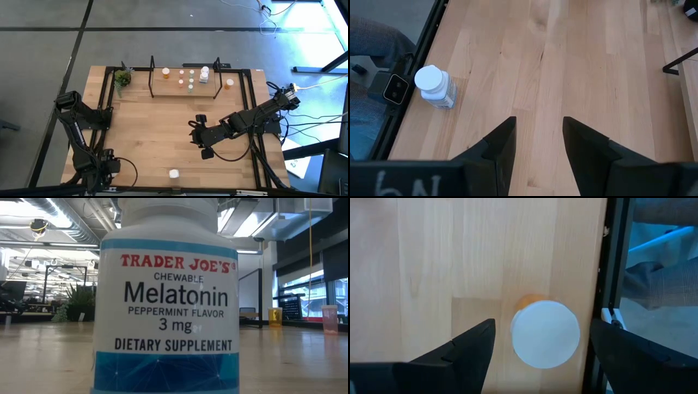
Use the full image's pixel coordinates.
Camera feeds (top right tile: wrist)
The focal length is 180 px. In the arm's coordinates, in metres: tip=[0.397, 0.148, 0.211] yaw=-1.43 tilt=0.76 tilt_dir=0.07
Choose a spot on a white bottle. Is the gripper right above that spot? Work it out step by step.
White bottle: at (436, 86)
Where the gripper would land: (521, 156)
Error right in the image ≈ -0.129 m
Error up in the image ≈ 0.088 m
Image right, in the arm's axes = (cos(yaw), sin(yaw)) = (cos(-1.43), sin(-1.43)) = (0.140, -0.990)
Image up, in the arm's axes = (-sin(yaw), cos(yaw)) = (0.990, 0.140)
Move = error right × image right + error up × image up = -0.129 × (0.140, -0.990) + 0.088 × (0.990, 0.140) = (0.069, 0.140) m
Target = tip + move = (0.397, 0.148) + (0.069, 0.140) = (0.466, 0.288) m
Length of the move = √(0.069² + 0.140²) = 0.156 m
Lined up (within 0.02 m)? 0.156 ≥ 0.02, so no
